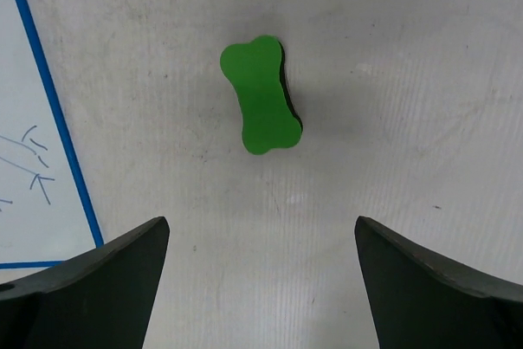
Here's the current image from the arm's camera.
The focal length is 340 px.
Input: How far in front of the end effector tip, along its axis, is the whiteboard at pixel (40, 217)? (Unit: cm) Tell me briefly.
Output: 8.7 centimeters forward.
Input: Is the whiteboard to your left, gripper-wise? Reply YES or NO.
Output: YES.
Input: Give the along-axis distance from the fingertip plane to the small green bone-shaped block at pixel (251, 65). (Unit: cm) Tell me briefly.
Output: The small green bone-shaped block is 11.1 centimeters ahead.
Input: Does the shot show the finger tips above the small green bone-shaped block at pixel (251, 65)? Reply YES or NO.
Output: NO.
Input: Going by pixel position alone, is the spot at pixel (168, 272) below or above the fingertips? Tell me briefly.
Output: The spot at pixel (168, 272) appears below the fingertips in the frame.
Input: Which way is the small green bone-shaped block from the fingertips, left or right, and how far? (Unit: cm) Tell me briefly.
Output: Should be 0.6 centimeters left.
